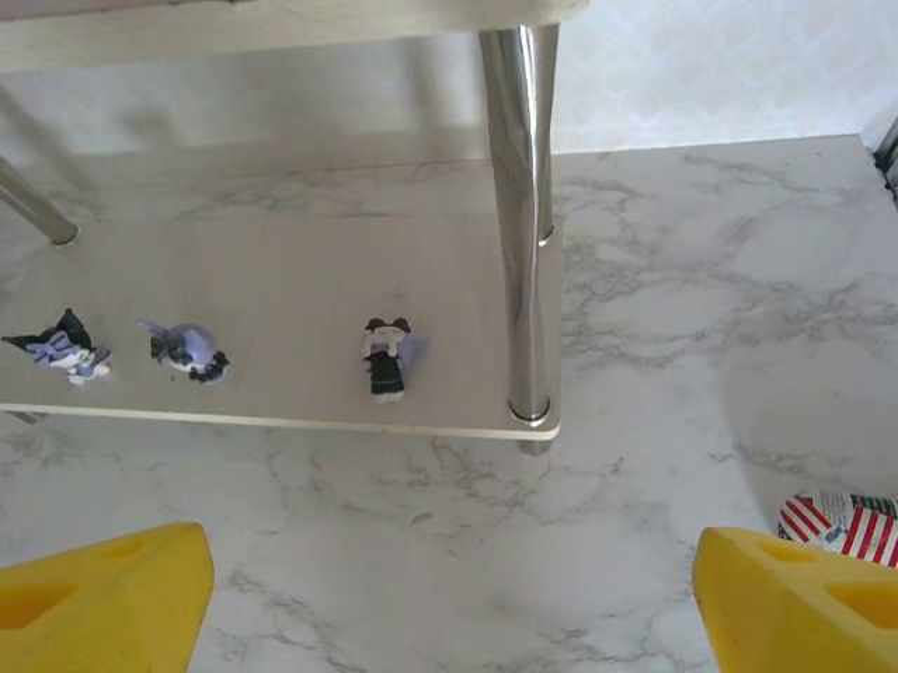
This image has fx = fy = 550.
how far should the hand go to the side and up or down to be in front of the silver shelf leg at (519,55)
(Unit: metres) Adjust 0.018 m right and 0.080 m up.
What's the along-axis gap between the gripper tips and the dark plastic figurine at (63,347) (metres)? Around 0.296 m forward.
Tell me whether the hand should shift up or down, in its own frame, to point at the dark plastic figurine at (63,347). The gripper should go down.
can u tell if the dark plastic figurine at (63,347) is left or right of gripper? My answer: left.
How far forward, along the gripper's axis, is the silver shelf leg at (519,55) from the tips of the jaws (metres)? Something like 0.106 m.
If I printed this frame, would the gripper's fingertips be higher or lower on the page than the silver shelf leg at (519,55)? In the frame, the gripper's fingertips appear lower than the silver shelf leg at (519,55).
